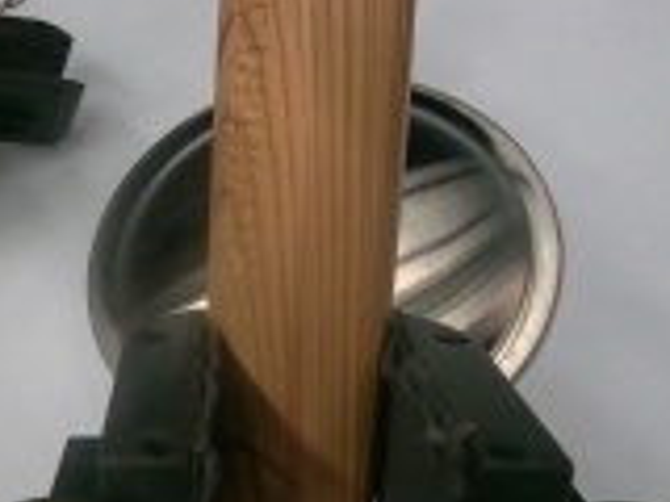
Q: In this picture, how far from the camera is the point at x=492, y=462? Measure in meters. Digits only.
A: 0.076
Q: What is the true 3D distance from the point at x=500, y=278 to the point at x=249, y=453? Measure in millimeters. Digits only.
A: 189
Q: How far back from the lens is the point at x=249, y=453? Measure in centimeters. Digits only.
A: 10.0
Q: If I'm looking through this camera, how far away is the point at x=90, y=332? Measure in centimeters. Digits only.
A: 28.6
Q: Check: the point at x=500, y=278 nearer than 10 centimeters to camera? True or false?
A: false
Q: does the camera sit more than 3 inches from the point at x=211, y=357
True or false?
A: true
